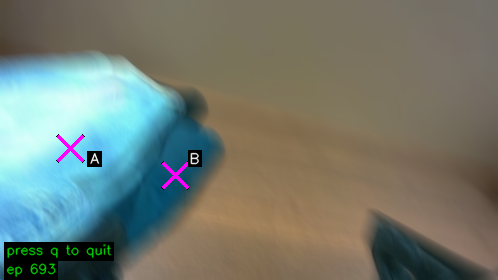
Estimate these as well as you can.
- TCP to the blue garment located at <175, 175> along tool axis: 20.0 cm.
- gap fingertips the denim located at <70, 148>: 26.8 cm.
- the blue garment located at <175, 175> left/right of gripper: Left.
